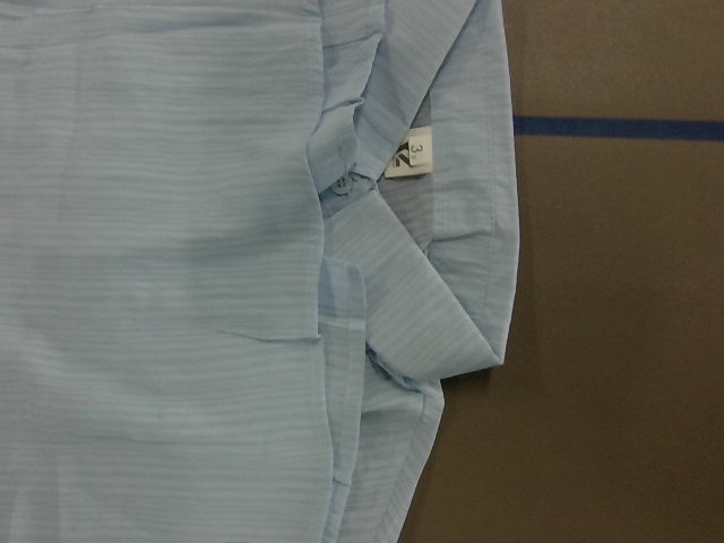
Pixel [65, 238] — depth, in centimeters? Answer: 29.2 centimeters
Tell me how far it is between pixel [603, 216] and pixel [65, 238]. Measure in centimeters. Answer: 28.6 centimeters
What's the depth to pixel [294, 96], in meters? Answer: 0.280 meters
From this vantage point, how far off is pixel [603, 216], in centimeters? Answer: 25.6 centimeters
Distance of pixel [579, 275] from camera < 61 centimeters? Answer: yes
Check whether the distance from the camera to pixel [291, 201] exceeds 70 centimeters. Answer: no
